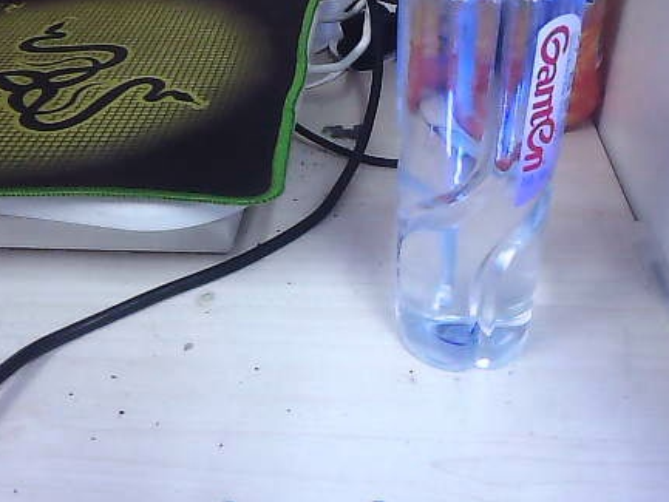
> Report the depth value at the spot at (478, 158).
~22.2 centimeters
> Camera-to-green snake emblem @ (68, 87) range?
~34.8 centimeters
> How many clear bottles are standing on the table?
One bottle.
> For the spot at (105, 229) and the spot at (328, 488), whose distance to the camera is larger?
the spot at (105, 229)
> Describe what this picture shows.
A clear bottle stands on a pale, speckled surface beside a black cable and a green-edged mat with a snake design.
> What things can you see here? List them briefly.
A clear plastic bottle, a black mouse pad with a green edge, some cables and a pale tabletop.
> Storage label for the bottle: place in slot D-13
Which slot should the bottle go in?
Slot D-13
